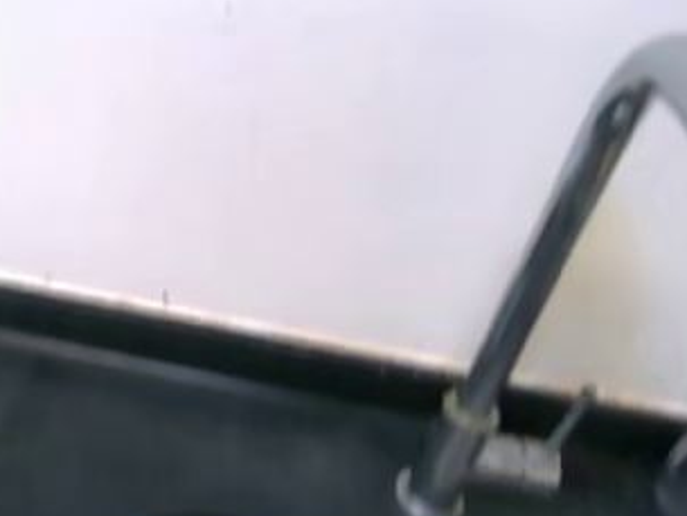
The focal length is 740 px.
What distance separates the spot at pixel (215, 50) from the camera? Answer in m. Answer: Somewhere near 0.504 m.
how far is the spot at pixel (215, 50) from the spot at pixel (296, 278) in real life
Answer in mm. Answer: roughly 190 mm
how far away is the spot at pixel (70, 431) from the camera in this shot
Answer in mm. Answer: Estimated at 526 mm.
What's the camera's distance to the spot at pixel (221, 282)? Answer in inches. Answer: Roughly 23.6 in.
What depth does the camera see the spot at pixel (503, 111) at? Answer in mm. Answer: It's roughly 529 mm from the lens.
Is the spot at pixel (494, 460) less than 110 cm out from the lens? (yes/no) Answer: Yes.
